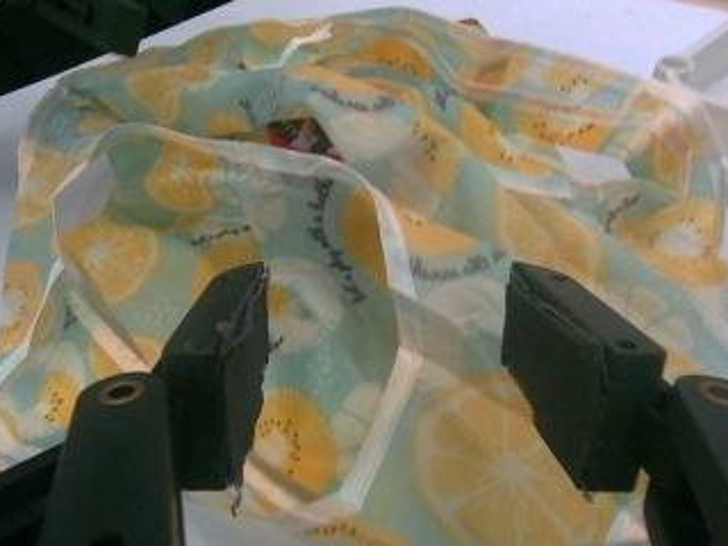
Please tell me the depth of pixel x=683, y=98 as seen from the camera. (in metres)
0.209 metres.
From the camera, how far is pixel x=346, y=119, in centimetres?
17.2 centimetres.
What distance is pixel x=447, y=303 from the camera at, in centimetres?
14.3 centimetres.
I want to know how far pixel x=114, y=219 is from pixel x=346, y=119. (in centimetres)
11.0 centimetres.
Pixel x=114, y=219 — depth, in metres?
0.205 metres.
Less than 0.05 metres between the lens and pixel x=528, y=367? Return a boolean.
False
